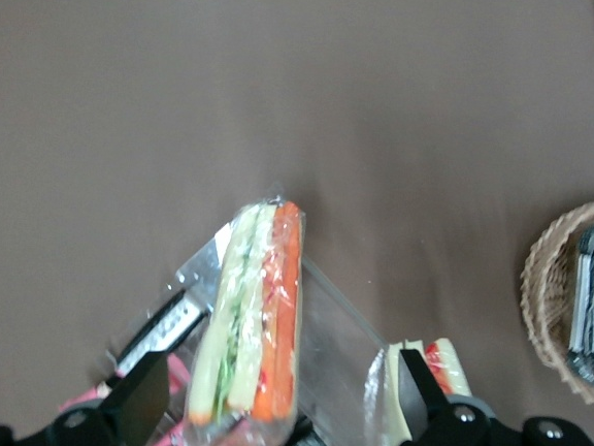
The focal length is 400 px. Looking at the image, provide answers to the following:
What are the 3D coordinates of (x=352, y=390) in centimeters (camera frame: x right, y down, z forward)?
(6.3, 19.0, 44.9)

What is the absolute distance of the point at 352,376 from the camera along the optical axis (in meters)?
0.450

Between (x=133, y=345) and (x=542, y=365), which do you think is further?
(x=542, y=365)

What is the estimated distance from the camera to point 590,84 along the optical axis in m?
0.439

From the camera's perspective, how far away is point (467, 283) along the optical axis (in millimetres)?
447

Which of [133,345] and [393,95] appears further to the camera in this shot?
[393,95]

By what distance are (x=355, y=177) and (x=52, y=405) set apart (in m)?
0.426

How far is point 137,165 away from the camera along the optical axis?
446 millimetres

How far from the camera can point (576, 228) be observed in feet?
1.275

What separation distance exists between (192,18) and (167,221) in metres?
0.228

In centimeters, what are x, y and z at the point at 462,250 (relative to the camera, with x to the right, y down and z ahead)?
(18.9, 3.1, 44.6)

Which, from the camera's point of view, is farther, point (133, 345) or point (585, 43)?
point (585, 43)

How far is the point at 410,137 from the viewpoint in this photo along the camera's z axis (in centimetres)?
44.3

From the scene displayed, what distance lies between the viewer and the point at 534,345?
0.425 metres

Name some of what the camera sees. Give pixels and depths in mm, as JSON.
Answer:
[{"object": "sandwich", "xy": [249, 320], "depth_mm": 222}]

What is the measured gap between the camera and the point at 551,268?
40.2cm

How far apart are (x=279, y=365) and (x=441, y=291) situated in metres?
0.294

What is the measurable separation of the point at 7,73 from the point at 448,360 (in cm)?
52.8
